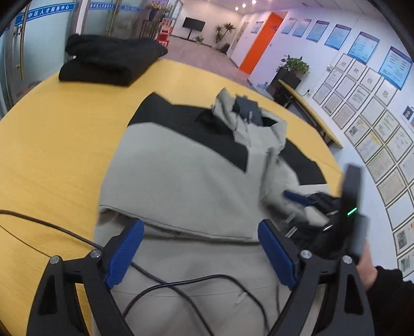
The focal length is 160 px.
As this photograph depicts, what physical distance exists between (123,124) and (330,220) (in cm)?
39.2

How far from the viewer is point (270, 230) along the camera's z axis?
0.09 m

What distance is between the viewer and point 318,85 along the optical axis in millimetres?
1775

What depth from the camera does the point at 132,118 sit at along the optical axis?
0.28 metres

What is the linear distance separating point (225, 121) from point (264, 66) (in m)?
4.02

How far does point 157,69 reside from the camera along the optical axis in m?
0.53

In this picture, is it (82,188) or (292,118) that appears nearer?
(82,188)

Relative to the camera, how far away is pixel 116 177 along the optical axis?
6.92 inches

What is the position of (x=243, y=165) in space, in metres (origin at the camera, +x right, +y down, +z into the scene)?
(0.073, -0.005, 0.317)

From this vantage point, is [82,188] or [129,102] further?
[129,102]

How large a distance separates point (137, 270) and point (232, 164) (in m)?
0.23

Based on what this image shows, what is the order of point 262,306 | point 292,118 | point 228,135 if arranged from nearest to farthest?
point 262,306 < point 228,135 < point 292,118

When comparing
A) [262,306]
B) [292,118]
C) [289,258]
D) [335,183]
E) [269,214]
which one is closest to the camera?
[289,258]

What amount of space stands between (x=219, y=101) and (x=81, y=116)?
0.34m

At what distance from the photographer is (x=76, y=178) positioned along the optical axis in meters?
0.18

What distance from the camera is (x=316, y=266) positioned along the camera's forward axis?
0.06 m

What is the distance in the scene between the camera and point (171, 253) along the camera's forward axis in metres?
0.17

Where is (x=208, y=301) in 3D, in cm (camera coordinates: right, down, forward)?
(0.4, 16.0, 14.8)

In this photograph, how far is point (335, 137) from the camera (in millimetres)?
1431

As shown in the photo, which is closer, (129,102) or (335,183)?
(129,102)

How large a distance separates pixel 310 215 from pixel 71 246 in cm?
33.0

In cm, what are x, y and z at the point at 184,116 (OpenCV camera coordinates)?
(-5.0, -11.7, 35.0)

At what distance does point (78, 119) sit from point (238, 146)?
34.8 cm
